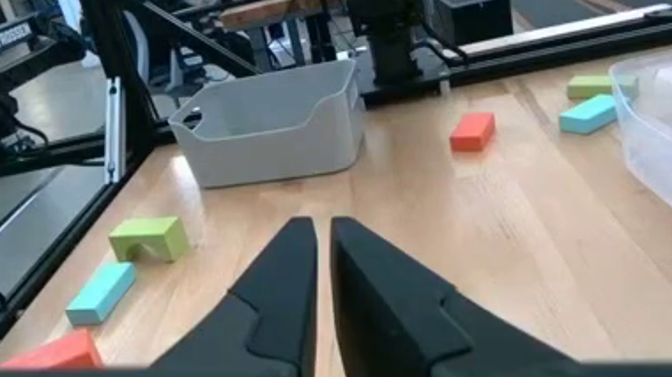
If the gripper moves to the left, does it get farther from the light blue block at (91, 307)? no
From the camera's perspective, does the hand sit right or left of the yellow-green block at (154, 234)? right
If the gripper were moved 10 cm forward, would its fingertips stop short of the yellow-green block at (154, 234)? yes
